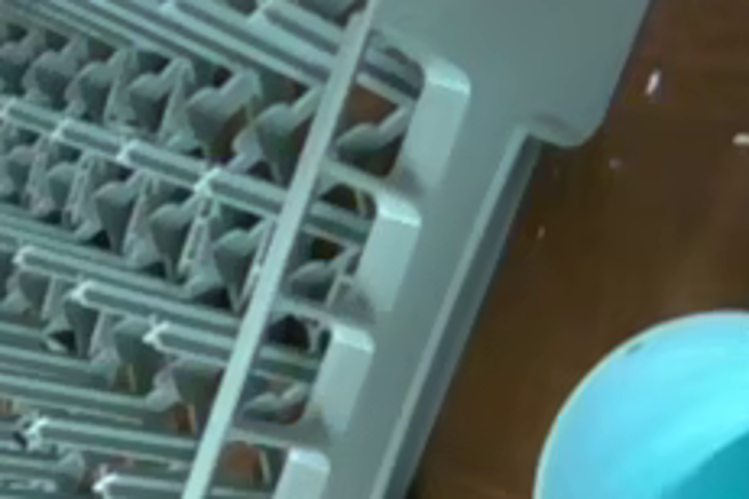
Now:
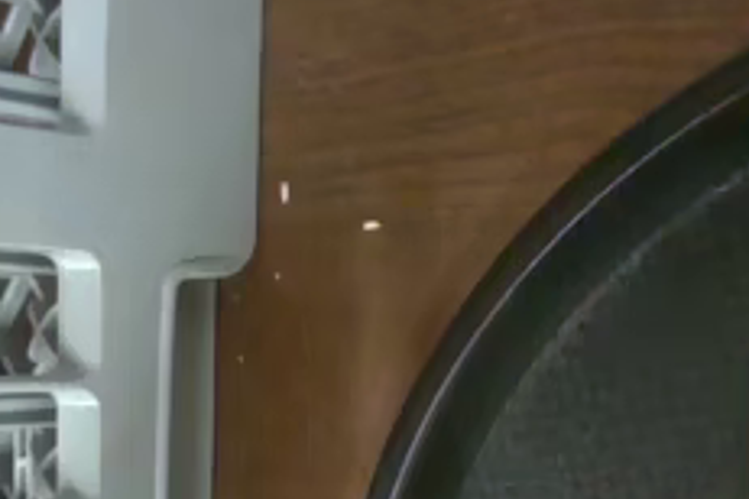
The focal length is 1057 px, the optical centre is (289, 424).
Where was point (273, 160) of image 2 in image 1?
[652, 47]
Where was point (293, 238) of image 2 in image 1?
[646, 130]
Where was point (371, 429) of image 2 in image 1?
hidden
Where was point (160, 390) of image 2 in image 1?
[473, 233]
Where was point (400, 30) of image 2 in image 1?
out of view
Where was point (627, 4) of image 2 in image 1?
out of view
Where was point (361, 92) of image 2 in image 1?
out of view
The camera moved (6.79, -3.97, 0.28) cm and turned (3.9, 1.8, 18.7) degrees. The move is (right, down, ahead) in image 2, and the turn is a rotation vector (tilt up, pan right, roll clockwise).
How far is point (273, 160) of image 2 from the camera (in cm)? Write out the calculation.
Same point in image 1: (652, 47)
Lens distortion: small
Without the rotation = (652, 47) rotated by (-3.9, -1.8, -18.7) degrees = (484, 41)
Parallax in x = 484 - 273 = 211 px
Pixels from centre = 484 - 289 = 195 px
Depth = (focal length * move right - pixels from centre * move ahead) / parallax = (1057 * 6.79 - 195 * 0.28) / 211 = (7177.03 - 54.6) / 211 = 7122.43 / 211 = 33.8 cm
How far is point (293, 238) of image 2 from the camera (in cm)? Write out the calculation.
Same point in image 1: (646, 130)
Lens distortion: small
Without the rotation = (646, 130) rotated by (-3.9, -1.8, -18.7) degrees = (505, 117)
Parallax in x = 505 - 293 = 212 px
Pixels from centre = 505 - 289 = 216 px
Depth = (focal length * move right - pixels from centre * move ahead) / parallax = (1057 * 6.79 - 216 * 0.28) / 212 = (7177.03 - 60.48) / 212 = 7116.55 / 212 = 33.6 cm
